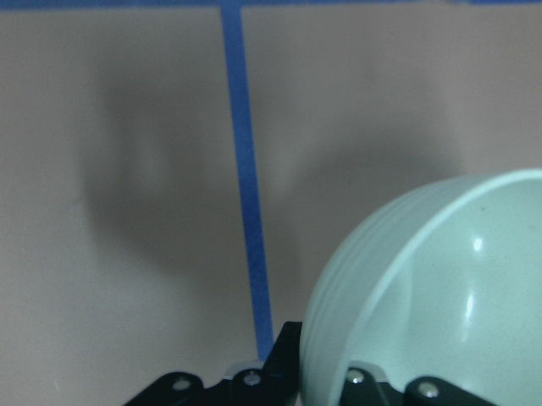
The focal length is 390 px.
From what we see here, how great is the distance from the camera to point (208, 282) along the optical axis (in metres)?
0.208

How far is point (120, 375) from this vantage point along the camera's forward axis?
0.204m

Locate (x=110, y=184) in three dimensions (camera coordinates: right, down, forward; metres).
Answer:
(-0.079, -0.010, 0.191)

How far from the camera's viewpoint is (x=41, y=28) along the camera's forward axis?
0.574 feet

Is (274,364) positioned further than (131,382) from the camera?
No

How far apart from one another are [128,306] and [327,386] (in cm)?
12.8

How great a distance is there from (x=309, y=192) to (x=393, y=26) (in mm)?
101

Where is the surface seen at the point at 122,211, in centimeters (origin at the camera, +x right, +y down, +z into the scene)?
(-7.4, 0.3, 19.4)

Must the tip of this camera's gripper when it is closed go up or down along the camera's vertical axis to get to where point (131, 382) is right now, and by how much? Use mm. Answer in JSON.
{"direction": "down", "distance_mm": 36}

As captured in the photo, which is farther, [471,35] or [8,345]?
[471,35]

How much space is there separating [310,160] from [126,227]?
0.331ft

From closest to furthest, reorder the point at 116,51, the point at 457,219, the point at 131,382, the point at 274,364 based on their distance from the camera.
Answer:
the point at 274,364, the point at 457,219, the point at 116,51, the point at 131,382

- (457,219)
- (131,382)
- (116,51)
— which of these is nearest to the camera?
(457,219)

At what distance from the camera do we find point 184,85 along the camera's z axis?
0.192 m

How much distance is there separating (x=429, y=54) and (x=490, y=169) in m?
0.081

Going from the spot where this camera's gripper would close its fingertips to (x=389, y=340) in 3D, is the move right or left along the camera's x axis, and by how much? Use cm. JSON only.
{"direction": "right", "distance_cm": 3.9}

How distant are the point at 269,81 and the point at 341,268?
0.114m

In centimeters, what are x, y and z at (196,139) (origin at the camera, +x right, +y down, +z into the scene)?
(-3.8, -3.3, 19.7)

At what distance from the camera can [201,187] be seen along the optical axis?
0.659 feet

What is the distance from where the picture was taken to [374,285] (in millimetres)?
106

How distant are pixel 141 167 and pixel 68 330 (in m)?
0.089

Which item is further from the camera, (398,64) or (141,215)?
(398,64)

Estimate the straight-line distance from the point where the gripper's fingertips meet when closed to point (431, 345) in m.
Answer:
0.062

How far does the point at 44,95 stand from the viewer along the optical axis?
0.588ft

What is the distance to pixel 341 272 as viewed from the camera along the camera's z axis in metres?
0.127

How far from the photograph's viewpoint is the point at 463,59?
22.6 cm

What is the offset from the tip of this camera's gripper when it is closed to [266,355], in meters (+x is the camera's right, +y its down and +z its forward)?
(-0.016, 0.027, 0.059)
